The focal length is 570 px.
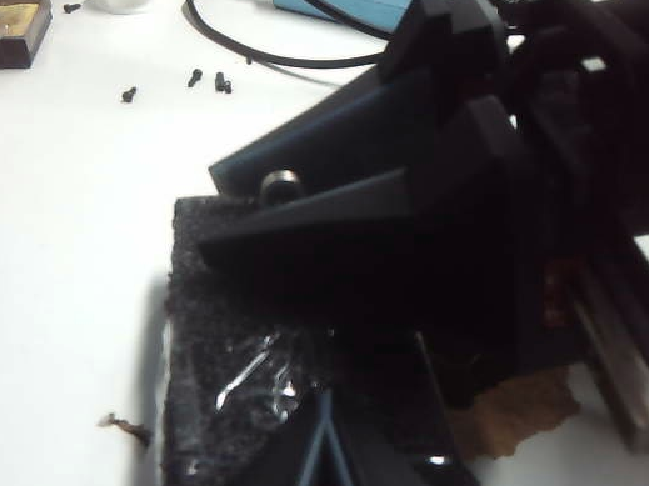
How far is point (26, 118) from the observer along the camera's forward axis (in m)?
0.274

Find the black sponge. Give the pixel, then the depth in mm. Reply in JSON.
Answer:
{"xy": [228, 377], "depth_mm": 124}

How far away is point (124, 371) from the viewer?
0.176 m

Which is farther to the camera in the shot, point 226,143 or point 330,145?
point 226,143

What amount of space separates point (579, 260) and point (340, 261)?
0.159 feet

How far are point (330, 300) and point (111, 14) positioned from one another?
317mm

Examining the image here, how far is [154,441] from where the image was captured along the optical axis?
0.524 feet

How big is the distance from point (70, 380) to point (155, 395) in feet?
0.088

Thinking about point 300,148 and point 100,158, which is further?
point 100,158

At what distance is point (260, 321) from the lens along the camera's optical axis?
0.443ft

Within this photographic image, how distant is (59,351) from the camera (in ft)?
0.589

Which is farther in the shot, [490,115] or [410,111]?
[410,111]

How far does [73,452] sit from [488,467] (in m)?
0.118

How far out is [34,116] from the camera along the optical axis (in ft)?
0.902

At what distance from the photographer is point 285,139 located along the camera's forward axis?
0.493 feet

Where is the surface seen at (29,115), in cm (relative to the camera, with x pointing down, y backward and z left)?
(-6.1, -27.6, 14.1)

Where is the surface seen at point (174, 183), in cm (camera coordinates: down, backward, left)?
(-2.6, -24.4, 6.4)

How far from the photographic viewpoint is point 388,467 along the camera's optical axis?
0.072 meters
